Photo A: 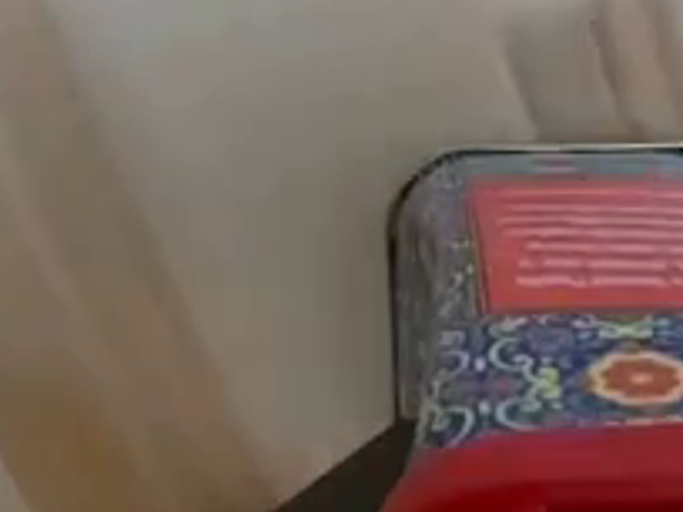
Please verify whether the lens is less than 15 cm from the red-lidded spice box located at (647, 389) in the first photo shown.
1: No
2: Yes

2

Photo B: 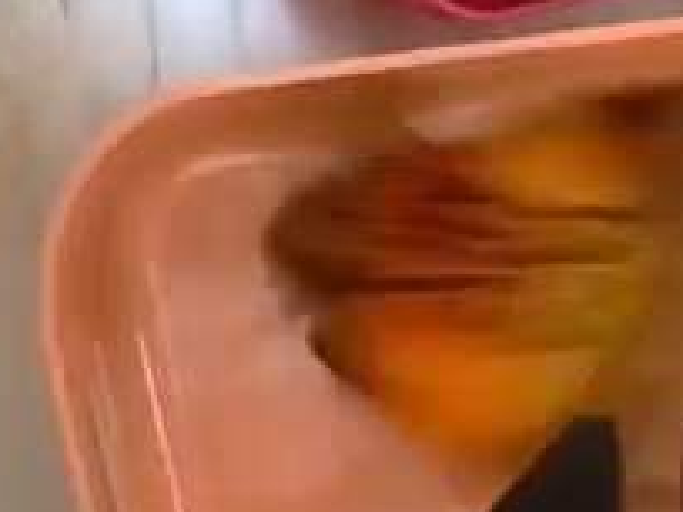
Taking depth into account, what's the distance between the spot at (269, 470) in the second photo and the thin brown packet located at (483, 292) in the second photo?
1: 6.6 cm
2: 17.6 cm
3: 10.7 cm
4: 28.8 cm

1

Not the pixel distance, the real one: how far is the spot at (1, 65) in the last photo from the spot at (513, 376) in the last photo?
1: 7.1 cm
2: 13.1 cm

2

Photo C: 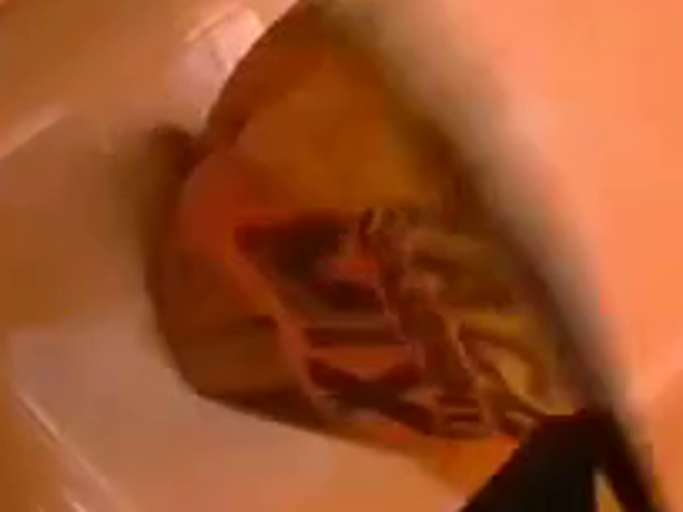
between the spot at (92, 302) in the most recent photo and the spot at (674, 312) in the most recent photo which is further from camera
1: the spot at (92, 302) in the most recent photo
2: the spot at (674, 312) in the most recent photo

2

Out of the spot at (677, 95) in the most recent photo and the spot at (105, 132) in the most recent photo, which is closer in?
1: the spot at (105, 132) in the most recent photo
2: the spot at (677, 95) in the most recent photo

1

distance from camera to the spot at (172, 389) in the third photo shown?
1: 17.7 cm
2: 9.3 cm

1

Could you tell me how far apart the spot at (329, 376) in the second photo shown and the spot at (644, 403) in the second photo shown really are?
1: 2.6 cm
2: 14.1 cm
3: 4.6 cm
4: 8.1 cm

4

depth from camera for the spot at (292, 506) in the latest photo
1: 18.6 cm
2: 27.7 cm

1

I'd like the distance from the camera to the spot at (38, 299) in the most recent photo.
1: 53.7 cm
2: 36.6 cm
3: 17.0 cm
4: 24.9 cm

3

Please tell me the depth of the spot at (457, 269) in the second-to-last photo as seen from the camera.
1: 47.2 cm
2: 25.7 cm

2

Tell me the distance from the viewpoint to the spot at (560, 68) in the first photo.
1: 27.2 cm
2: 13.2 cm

2

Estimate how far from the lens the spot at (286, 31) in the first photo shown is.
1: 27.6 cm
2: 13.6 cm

2

